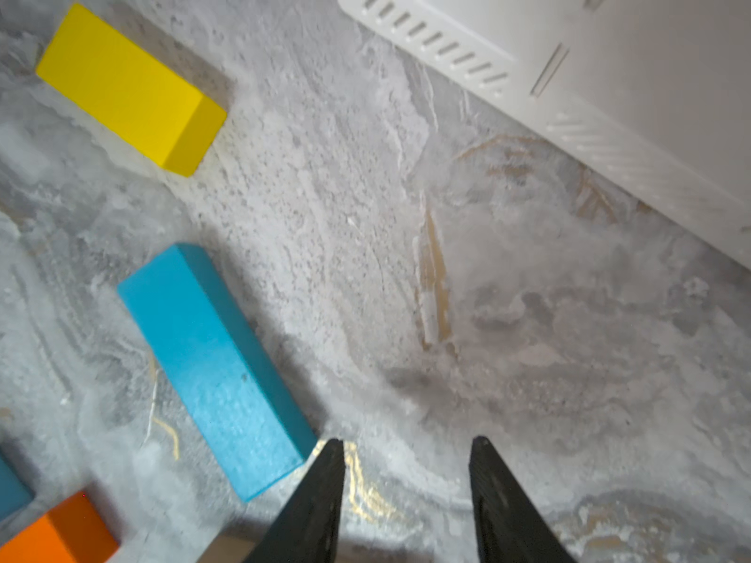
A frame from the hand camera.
1. How wide is the short yellow block seen at (104, 73), so I know how far to open the claw, in cm? Answer in JSON.
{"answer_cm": 2.9}
2. camera to the short yellow block seen at (104, 73) distance pls
[cm] Answer in JSON.
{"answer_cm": 11.6}
